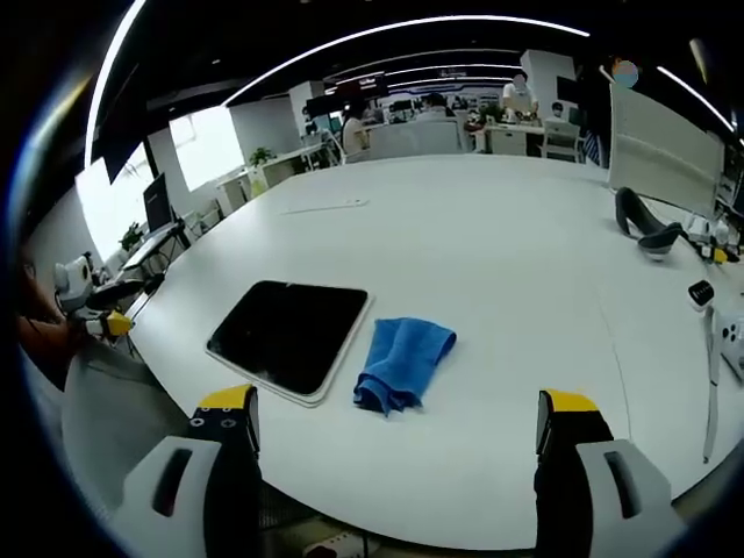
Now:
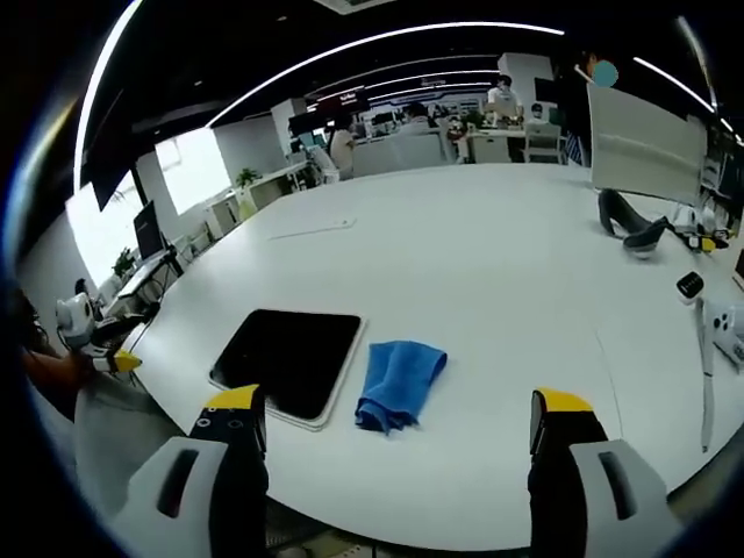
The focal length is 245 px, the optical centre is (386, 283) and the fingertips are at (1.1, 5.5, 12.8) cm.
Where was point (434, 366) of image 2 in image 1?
[441, 346]
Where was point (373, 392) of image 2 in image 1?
[376, 368]
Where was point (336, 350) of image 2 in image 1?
[339, 324]
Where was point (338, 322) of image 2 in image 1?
[344, 296]
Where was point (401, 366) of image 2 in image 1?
[407, 344]
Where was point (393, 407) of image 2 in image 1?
[396, 386]
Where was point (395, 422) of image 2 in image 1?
[397, 403]
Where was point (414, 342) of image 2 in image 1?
[422, 320]
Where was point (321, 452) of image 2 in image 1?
[316, 431]
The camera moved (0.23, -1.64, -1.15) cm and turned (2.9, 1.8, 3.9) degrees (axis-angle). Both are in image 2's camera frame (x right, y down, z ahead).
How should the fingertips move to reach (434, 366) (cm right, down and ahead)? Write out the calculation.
In image 1: (441, 346)
Lens distortion: too large to triangulate
Depth by eye ≈ 24.1 cm
Right of the camera ≈ 5.0 cm
Down from the camera ≈ 8.7 cm
Offset = (right, down, depth) − fingertips = (5.0, 8.7, 24.1) − (1.1, 5.5, 12.8) = (3.9, 3.2, 11.3) cm
If I closed now, would that point be between the fingertips? no
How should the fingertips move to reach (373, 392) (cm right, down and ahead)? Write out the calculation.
In image 1: (376, 368)
Lens distortion: small
With the camera's turn undone = (376, 368) rotated by (-2.9, -1.8, -3.9) degrees = (374, 383)
Disparity in y = 383 − 392 = -9 px, too small to triangulate
Depth by eye ≈ 21.1 cm
Right of the camera ≈ -1.2 cm
Down from the camera ≈ 10.1 cm
Offset = (right, down, depth) − fingertips = (-1.2, 10.1, 21.1) − (1.1, 5.5, 12.8) = (-2.3, 4.6, 8.3) cm
If I closed now, would that point be between the fingertips? no
